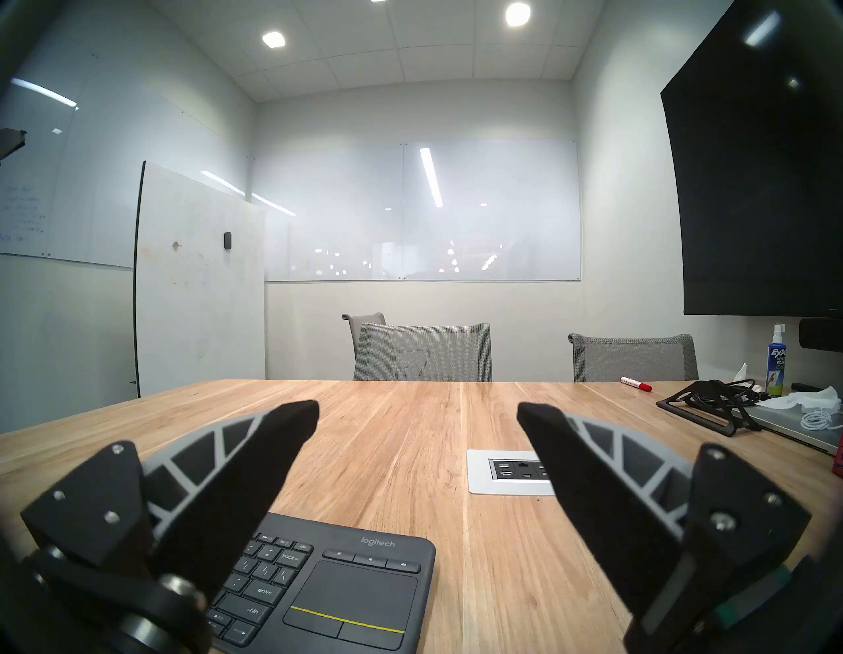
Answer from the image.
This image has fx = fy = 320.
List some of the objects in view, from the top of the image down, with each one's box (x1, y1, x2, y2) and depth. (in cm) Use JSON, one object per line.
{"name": "white rolling whiteboard", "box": [253, 139, 581, 281], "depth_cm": 257.3}
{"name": "wall whiteboard", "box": [253, 144, 402, 281], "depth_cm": 274.5}
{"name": "wall whiteboard", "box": [134, 163, 265, 396], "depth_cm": 202.2}
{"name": "gray mesh chair", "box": [342, 313, 386, 358], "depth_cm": 181.3}
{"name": "gray mesh chair", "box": [354, 322, 492, 382], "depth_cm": 109.7}
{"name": "gray mesh chair", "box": [568, 333, 699, 382], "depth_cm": 96.7}
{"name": "black keyboard with touchpad", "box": [207, 513, 435, 654], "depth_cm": 19.4}

